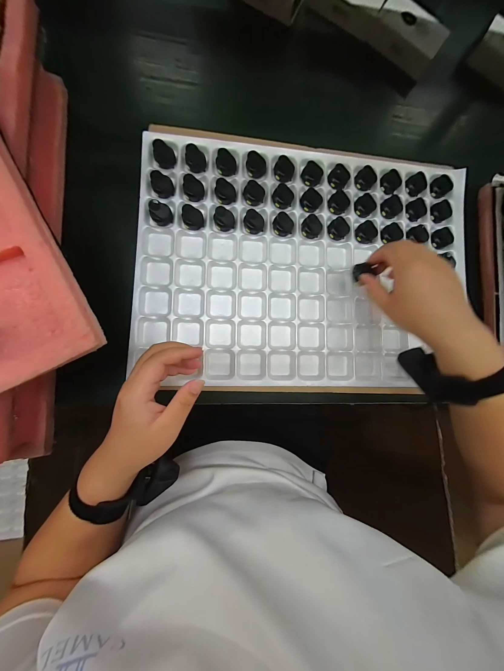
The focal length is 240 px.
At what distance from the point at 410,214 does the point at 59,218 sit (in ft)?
1.698

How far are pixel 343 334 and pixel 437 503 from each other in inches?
18.25

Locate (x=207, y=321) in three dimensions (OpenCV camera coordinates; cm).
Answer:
(-6.3, -2.0, 33.3)

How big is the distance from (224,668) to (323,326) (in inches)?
12.96

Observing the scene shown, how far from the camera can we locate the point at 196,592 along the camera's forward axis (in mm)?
187

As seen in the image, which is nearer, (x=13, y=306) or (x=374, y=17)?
(x=13, y=306)

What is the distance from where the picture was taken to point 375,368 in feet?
1.189

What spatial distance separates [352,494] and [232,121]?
1107 millimetres

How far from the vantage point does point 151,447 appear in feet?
0.728

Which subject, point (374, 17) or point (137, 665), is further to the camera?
point (374, 17)

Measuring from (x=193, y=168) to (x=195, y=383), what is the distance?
31.7 centimetres

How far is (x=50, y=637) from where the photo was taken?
16.2 centimetres

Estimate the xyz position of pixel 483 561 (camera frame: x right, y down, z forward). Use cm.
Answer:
(19.3, 18.9, 19.8)

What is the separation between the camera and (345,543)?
0.217 meters

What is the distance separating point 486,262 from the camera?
393 mm

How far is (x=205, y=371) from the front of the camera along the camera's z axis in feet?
1.083

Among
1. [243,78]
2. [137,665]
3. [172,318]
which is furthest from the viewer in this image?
[243,78]

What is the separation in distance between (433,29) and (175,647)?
34.40 inches

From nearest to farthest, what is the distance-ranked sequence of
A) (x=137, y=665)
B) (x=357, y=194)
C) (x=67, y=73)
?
(x=137, y=665) < (x=357, y=194) < (x=67, y=73)

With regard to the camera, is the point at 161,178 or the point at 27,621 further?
the point at 161,178

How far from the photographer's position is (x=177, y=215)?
33.8cm

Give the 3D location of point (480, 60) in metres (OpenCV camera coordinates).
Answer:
(0.432, -0.521, 0.449)

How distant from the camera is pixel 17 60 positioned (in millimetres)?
241
